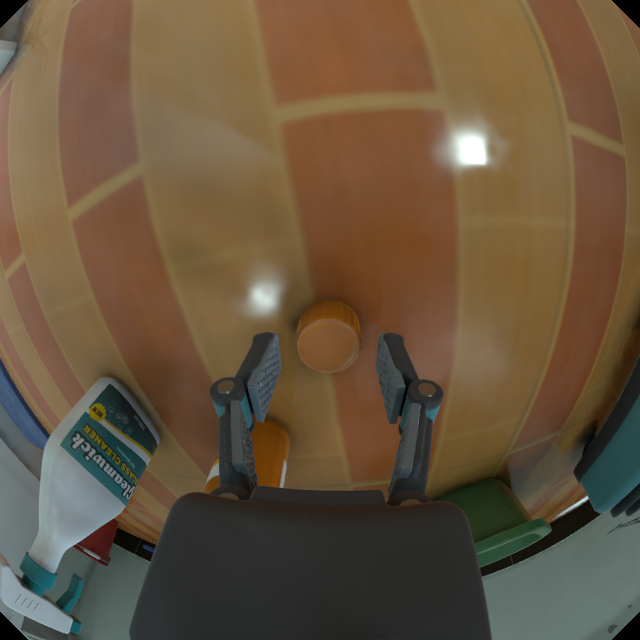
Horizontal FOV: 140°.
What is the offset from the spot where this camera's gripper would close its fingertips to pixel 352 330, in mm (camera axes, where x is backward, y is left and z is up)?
(-8, -14, 17)

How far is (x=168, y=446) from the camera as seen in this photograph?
256mm

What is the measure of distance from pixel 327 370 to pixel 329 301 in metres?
0.042

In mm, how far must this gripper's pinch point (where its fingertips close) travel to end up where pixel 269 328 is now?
56

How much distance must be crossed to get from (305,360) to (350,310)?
0.135 ft

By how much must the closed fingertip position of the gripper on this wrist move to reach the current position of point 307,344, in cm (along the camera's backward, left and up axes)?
(-1.4, 1.1, 0.9)

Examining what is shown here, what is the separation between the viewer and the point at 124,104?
9.9cm

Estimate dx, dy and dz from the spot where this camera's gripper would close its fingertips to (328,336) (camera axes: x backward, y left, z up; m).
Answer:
(-0.011, -0.001, 0.014)

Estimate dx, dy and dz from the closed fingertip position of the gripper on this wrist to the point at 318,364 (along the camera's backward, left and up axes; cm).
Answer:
(-2.0, 0.5, -0.3)

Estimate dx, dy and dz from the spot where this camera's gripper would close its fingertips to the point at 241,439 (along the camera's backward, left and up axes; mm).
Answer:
(57, 30, -16)

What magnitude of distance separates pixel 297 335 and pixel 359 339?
35mm

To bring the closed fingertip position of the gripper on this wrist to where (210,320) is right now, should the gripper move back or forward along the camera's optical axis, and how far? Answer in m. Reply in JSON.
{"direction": "forward", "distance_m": 0.037}

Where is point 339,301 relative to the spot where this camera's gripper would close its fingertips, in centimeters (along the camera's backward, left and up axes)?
(-2.6, -0.8, 3.5)

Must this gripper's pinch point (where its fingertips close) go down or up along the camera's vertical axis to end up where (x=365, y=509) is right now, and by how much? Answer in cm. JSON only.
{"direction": "down", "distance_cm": 1.9}

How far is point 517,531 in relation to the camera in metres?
0.156

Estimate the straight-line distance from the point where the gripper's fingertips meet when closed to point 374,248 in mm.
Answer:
71

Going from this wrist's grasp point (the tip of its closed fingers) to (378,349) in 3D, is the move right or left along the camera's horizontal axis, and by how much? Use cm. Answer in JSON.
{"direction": "right", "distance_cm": 2.8}

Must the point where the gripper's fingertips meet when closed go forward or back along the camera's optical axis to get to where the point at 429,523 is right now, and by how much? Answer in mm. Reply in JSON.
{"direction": "back", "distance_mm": 95}

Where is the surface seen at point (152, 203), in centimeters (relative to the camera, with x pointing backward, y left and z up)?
(-13.4, 10.9, 7.6)

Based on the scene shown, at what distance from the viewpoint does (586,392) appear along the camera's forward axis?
0.196m
